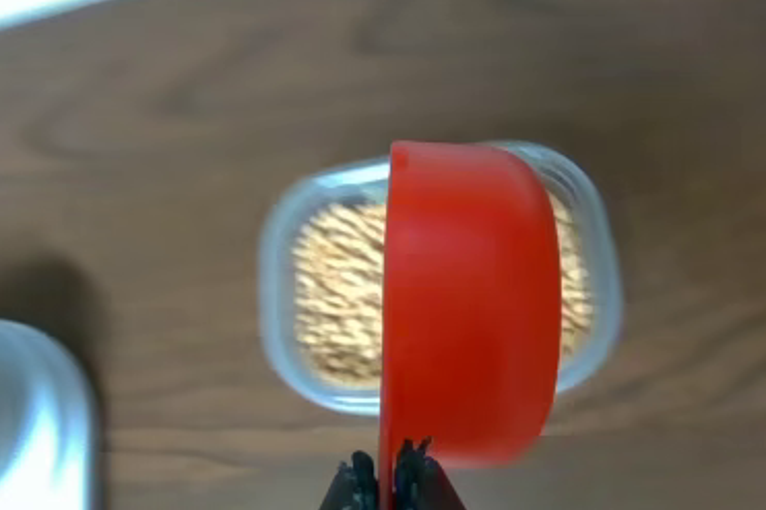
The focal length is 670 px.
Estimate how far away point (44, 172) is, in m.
0.462
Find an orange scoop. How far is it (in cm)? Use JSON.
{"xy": [469, 217], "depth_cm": 10.5}
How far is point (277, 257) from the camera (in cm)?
32.5
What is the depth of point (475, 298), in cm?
10.2
